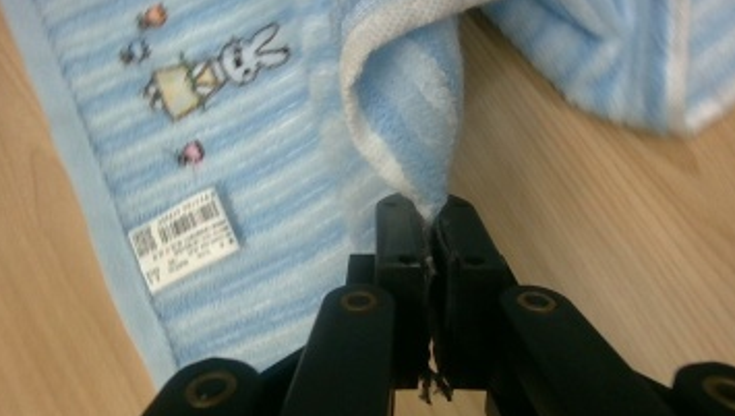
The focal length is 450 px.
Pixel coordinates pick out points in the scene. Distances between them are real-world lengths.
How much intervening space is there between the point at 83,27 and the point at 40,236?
0.287 ft

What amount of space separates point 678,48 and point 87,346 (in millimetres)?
255

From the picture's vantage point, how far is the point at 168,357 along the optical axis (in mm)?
171

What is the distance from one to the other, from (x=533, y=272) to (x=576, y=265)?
0.017 meters

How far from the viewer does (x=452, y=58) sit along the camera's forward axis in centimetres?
13.1

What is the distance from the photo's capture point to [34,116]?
0.603 feet

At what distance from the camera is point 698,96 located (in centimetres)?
17.7

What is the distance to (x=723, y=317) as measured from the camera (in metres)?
0.169

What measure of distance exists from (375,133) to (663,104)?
121 millimetres

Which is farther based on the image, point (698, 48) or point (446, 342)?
point (698, 48)

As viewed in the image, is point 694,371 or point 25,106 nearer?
point 694,371

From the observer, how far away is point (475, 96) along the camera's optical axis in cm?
18.1

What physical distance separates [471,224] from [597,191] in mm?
106

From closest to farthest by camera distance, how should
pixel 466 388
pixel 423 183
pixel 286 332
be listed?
pixel 466 388, pixel 423 183, pixel 286 332

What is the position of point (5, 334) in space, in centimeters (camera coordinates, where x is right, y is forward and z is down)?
(-14.0, 17.4, 4.9)

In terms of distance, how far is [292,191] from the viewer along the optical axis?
0.177 meters

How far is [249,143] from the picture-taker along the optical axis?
18.0 cm

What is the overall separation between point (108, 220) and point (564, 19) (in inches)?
7.64

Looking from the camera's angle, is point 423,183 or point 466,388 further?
point 423,183

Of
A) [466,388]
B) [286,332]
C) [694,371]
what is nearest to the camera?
[694,371]

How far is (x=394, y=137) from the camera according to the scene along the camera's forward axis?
12.7 centimetres

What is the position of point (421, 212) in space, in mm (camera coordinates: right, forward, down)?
(14, 115, 1)

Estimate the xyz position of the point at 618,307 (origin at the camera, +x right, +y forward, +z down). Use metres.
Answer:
(0.097, 0.170, 0.038)
